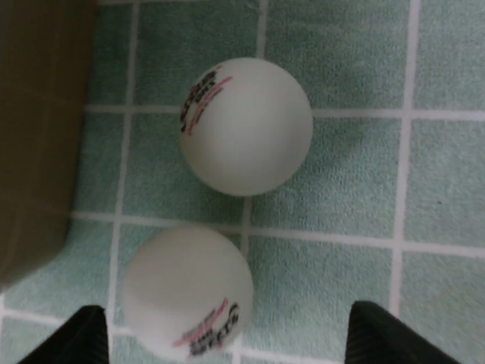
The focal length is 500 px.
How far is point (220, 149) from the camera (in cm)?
14.5
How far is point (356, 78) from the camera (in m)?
0.18
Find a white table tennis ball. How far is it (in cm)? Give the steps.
Position in the image: (186, 303)
Edge pixels: (150, 239), (223, 347)
Apparent span = sqrt((223 - 150)**2 + (347 - 239)**2) = 130 px
Physical span ~ 4.1 cm
Distance = focal length * physical span / apparent span = 500 * 4.1 / 130 = 15.8 cm
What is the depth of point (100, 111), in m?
0.20
